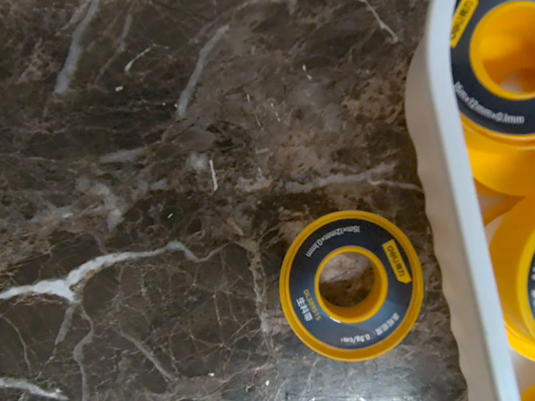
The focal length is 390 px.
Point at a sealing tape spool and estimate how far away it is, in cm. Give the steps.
Location: (354, 333)
Edges: (351, 211), (351, 361)
Size in the image = 361 - 211 = 150 px
Physical size ≈ 5.6 cm
Depth = focal length * physical size / size in the image = 390 * 5.6 / 150 = 14.6 cm
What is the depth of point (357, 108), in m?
0.166
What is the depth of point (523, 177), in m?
0.142
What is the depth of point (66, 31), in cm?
16.8
